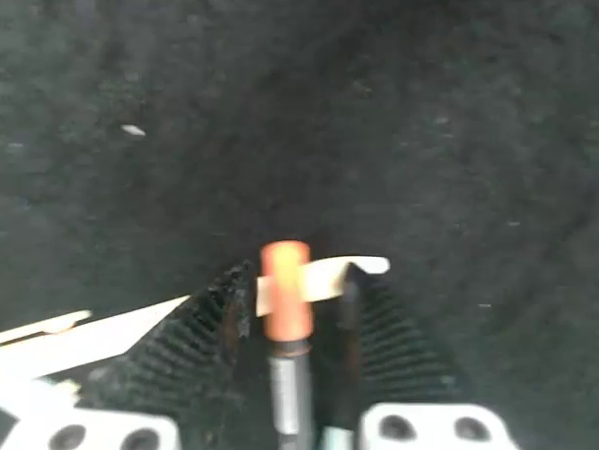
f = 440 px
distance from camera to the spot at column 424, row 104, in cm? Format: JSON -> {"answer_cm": 12}
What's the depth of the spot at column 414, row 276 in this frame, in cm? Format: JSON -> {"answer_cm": 13}
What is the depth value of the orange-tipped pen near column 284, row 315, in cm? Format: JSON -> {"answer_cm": 12}
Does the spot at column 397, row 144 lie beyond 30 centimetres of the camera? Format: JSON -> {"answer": false}
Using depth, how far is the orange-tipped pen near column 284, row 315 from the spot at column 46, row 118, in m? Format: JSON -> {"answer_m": 0.08}
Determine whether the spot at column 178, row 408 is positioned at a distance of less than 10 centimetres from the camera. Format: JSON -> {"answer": true}
